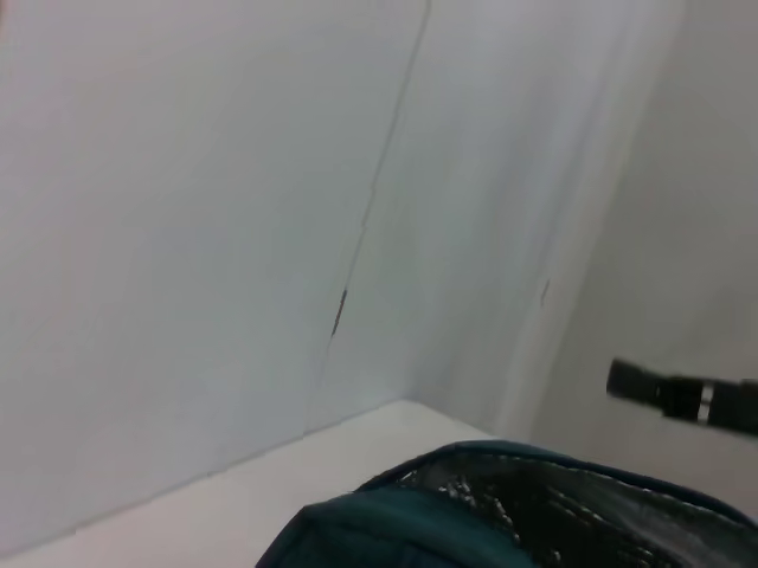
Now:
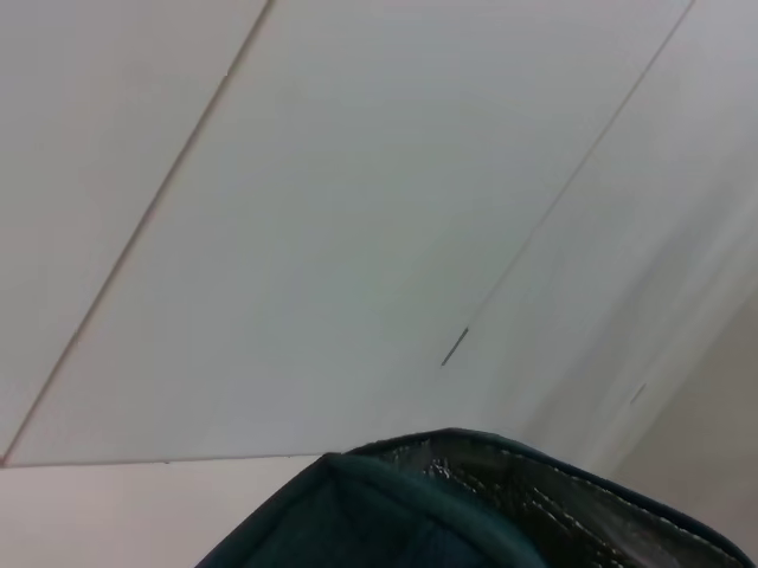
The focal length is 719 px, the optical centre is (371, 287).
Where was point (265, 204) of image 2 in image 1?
[67, 257]
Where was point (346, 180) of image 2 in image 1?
[148, 206]
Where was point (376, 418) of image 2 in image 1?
[284, 408]
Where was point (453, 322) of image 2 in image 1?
[326, 295]
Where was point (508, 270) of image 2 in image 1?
[363, 229]
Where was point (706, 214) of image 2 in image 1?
[545, 110]
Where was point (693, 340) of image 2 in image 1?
[580, 225]
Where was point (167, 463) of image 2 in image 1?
[73, 529]
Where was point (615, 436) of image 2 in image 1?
[538, 335]
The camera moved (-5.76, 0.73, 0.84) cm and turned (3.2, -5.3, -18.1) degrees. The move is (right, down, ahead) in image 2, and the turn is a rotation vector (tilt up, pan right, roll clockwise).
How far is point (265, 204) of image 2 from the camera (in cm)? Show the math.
Same point in image 1: (67, 257)
Lens distortion: small
Without the rotation = (67, 257) rotated by (-3.2, 5.3, 18.1) degrees = (160, 218)
Shift in x = 160 − 265 = -105 px
Pixels from centre = 160 − 371 = -211 px
Depth = (focal length × move right − pixels from centre × move ahead) / shift = (719 × (-5.76) − (-211) × 0.84) / (-105) = (-4141.44 − (-177.24)) / (-105) = -3964.2 / (-105) = 37.8 cm
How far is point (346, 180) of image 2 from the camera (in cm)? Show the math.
Same point in image 1: (148, 206)
Lens distortion: small
Without the rotation = (148, 206) rotated by (-3.2, 5.3, 18.1) degrees = (248, 194)
Shift in x = 248 − 346 = -98 px
Pixels from centre = 248 − 371 = -123 px
Depth = (focal length × move right − pixels from centre × move ahead) / shift = (719 × (-5.76) − (-123) × 0.84) / (-98) = (-4141.44 − (-103.32)) / (-98) = -4038.12 / (-98) = 41.2 cm
